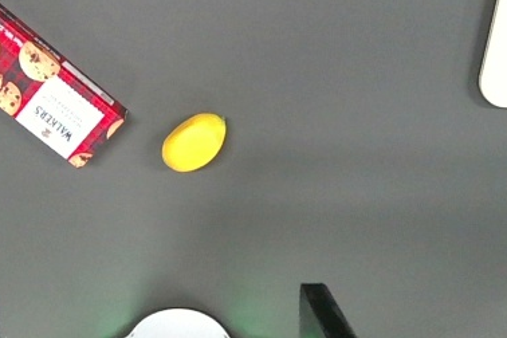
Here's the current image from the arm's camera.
Question: Hmm, which would you say is smaller in real life, the red box located at (19, 70) or the yellow fruit located at (193, 142)?
Answer: the yellow fruit

Question: For the yellow fruit located at (193, 142) to end up at the red box located at (19, 70), does it shift right or left?
Answer: left

Question: In the image, to move the red box located at (19, 70) to the yellow fruit located at (193, 142), is the direction down or up?
Answer: down

